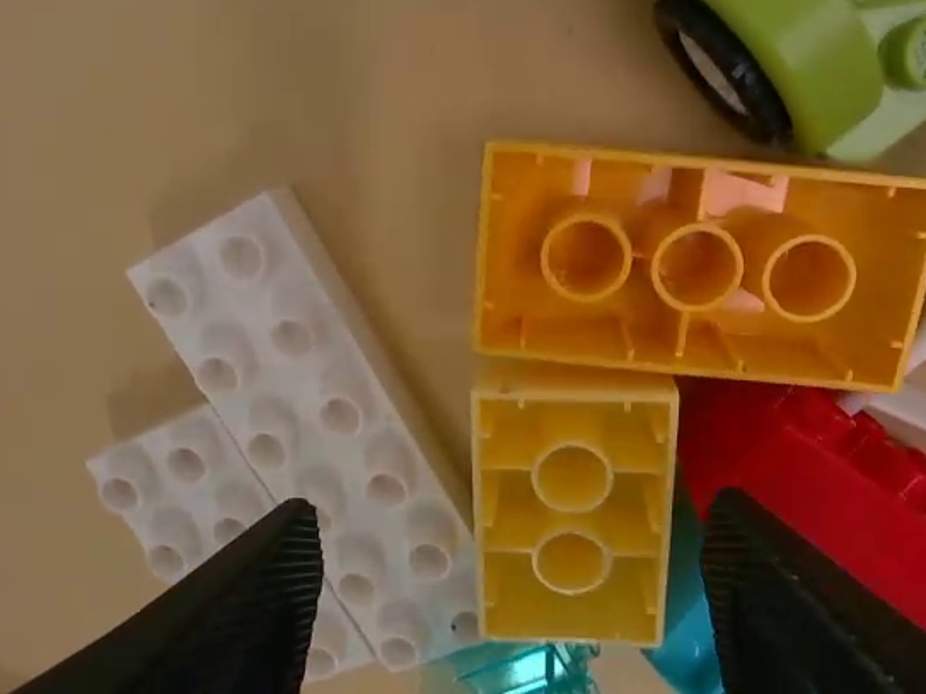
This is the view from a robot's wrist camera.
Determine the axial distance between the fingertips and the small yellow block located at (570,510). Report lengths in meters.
About 0.013m, forward only.
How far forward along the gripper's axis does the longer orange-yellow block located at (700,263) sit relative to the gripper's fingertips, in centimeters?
Roughly 2.3cm ahead of the tips.
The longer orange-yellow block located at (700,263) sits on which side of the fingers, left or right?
The answer is right.
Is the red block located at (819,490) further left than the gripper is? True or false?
false
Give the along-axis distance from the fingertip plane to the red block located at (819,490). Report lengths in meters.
Around 0.008m to go.
